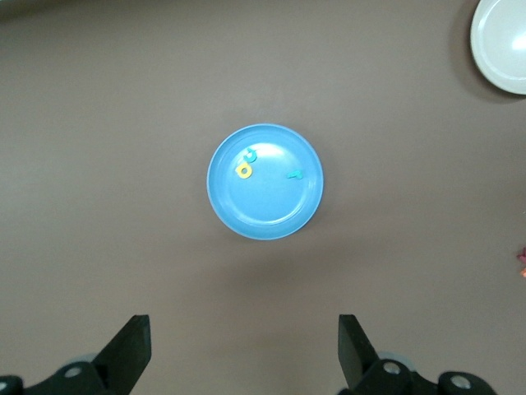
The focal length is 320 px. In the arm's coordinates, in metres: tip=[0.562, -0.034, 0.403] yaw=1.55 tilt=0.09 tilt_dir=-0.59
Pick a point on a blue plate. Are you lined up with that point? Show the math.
Blue plate: at (265, 173)
Going straight down, the gripper lands at: (271, 198)
Gap right in the image ≈ -0.009 m
Gap up in the image ≈ 0.045 m
Image right, in the arm's axes = (cos(yaw), sin(yaw)) = (cos(1.55), sin(1.55)) = (0.021, 1.000)
Image up, in the arm's axes = (-sin(yaw), cos(yaw)) = (-1.000, 0.021)
Move = gap right * image right + gap up * image up = -0.009 * (0.021, 1.000) + 0.045 * (-1.000, 0.021) = (-0.045, -0.008) m
New position = tip + move = (0.562, -0.034) + (-0.045, -0.008) = (0.517, -0.042) m
Length of the move = sqrt((-0.045)^2 + (-0.008)^2) = 0.046 m
Lined up (within 0.02 m)? 0.046 >= 0.02, so no
